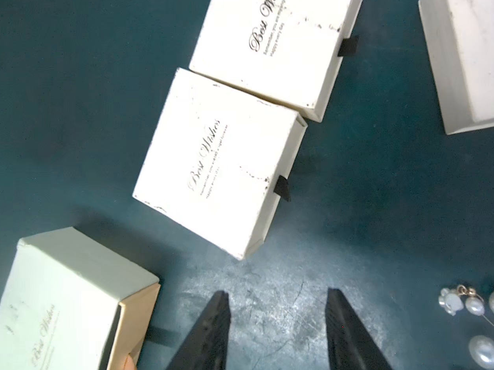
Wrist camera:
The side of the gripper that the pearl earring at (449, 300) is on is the right.
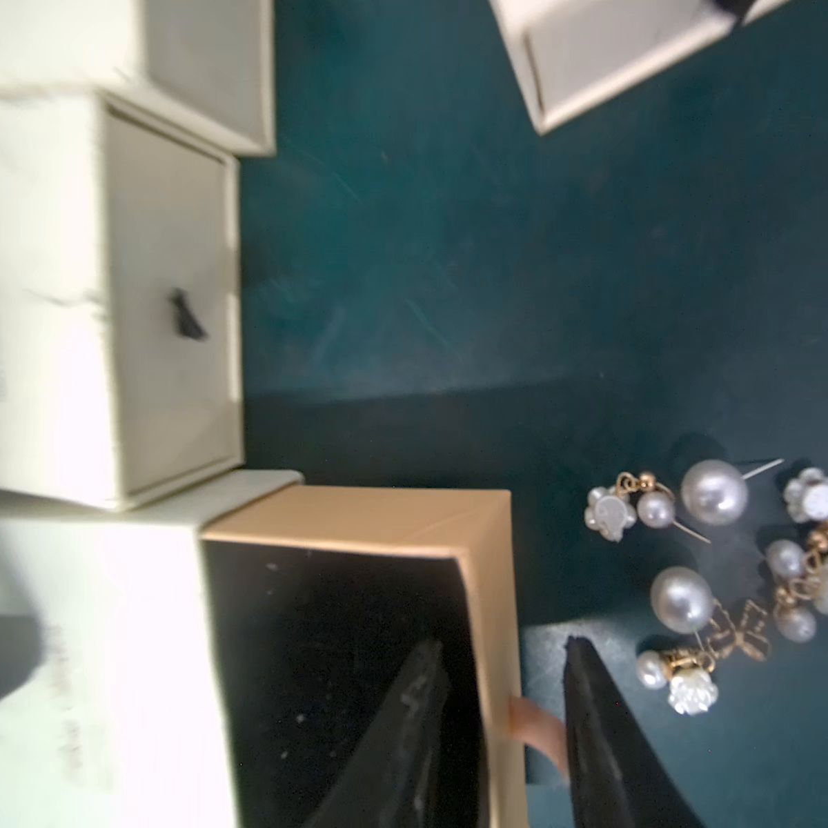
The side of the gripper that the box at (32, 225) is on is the left.
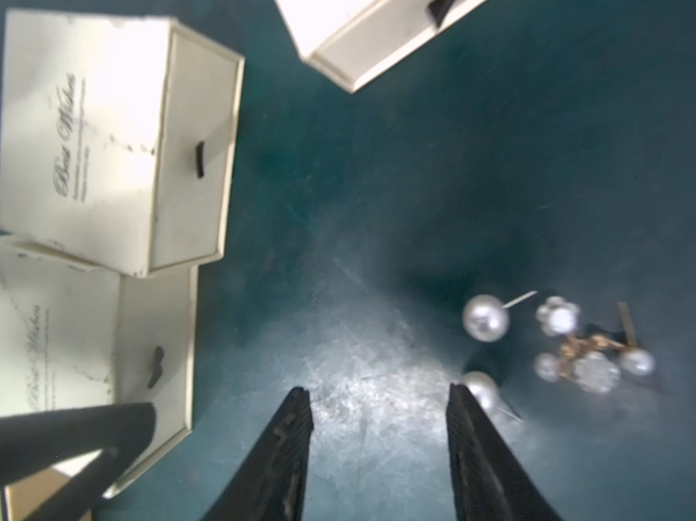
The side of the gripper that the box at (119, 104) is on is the left.
